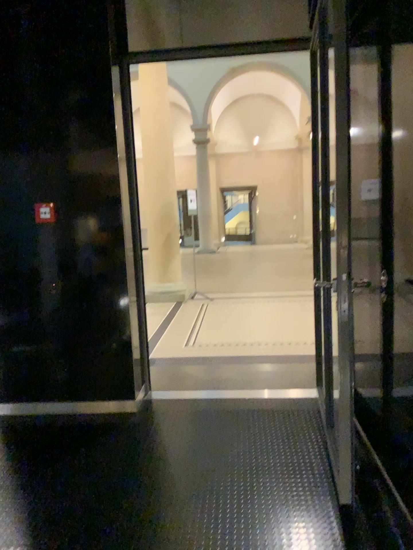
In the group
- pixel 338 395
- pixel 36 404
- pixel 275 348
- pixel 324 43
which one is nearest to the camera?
pixel 338 395

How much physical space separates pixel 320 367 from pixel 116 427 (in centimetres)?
149

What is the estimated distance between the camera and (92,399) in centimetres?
335

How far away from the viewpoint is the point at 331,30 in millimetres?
2504

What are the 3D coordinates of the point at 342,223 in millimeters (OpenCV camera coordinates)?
(587, -196, 1973)

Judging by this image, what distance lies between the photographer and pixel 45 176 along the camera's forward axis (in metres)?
3.12

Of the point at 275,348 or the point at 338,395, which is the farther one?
the point at 275,348

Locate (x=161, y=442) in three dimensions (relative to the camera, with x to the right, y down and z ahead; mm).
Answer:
(-278, 1091, 2877)

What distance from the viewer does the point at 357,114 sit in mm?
2672

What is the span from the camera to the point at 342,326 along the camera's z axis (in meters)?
2.04

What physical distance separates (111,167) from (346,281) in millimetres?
1849

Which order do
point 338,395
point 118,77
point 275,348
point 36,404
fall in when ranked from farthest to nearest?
point 275,348 → point 36,404 → point 118,77 → point 338,395

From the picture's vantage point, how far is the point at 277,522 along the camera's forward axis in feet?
7.02

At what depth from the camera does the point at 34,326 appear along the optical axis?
331 cm

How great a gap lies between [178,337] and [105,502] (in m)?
2.63

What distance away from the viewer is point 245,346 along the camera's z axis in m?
4.61

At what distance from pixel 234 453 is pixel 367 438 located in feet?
2.59

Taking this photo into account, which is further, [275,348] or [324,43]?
[275,348]

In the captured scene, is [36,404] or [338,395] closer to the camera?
[338,395]

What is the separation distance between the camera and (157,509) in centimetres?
227

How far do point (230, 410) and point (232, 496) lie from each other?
941mm

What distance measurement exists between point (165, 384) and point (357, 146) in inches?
94.8

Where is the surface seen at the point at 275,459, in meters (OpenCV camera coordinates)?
(0.40, 1.10, 2.63)
